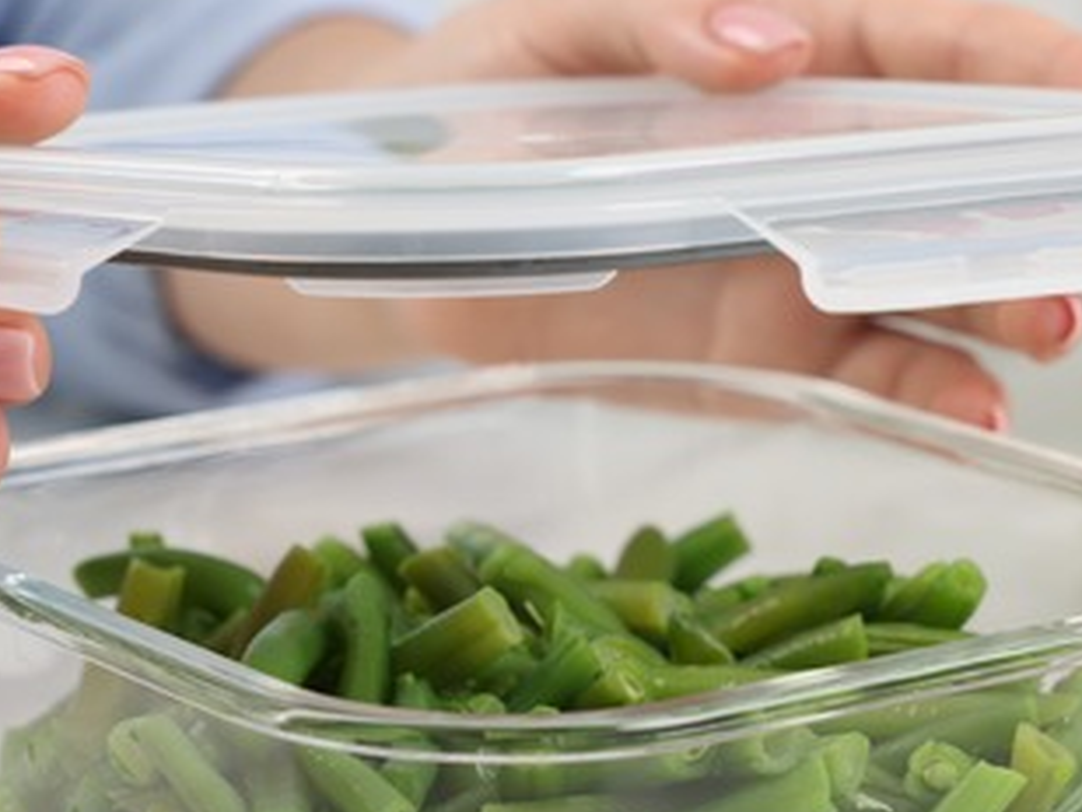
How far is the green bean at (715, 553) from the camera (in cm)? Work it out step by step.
Edges: (670, 577), (742, 525)
Physical size ≈ 2.5 cm
Size in the image = √((742 - 670)² + (577 - 525)²) = 89 px
Focal length ≈ 3310 px
Distance from the camera = focal length × physical size / size in the image = 3310 × 2.5 / 89 = 93.0 cm
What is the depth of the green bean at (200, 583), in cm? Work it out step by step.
Edges: (78, 564), (261, 588)
Physical size ≈ 4.8 cm
Size in the image = √((261 - 78)² + (588 - 564)²) = 185 px
Distance from the camera = focal length × physical size / size in the image = 3310 × 4.8 / 185 = 85.9 cm
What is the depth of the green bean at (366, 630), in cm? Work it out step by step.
Edges: (365, 571), (359, 702)
Physical size ≈ 3.2 cm
Size in the image = √((365 - 359)² + (702 - 571)²) = 131 px
Distance from the camera = focal length × physical size / size in the image = 3310 × 3.2 / 131 = 80.9 cm
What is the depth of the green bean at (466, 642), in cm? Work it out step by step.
Edges: (396, 669), (507, 602)
Physical size ≈ 3.1 cm
Size in the image = √((507 - 396)² + (669 - 602)²) = 130 px
Distance from the camera = focal length × physical size / size in the image = 3310 × 3.1 / 130 = 78.9 cm
